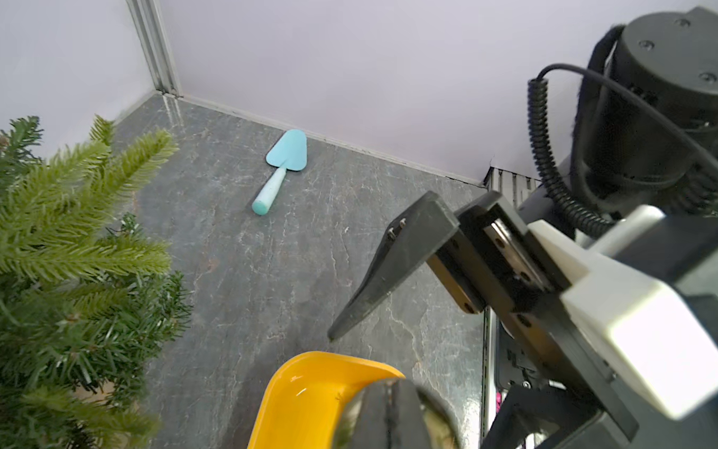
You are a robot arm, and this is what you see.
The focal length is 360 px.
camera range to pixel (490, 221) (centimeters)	16.3
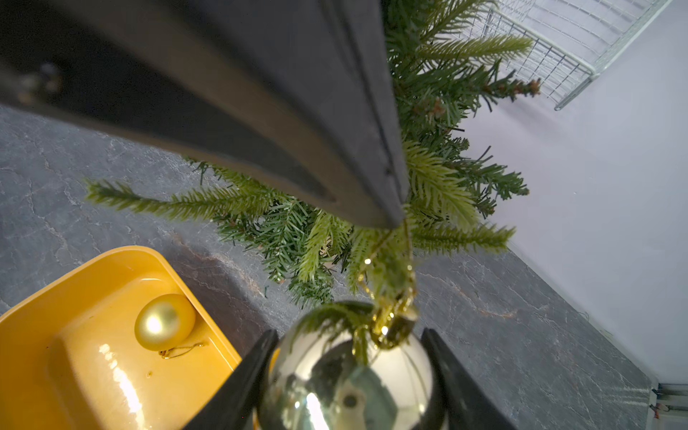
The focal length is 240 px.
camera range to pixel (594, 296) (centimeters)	40.5
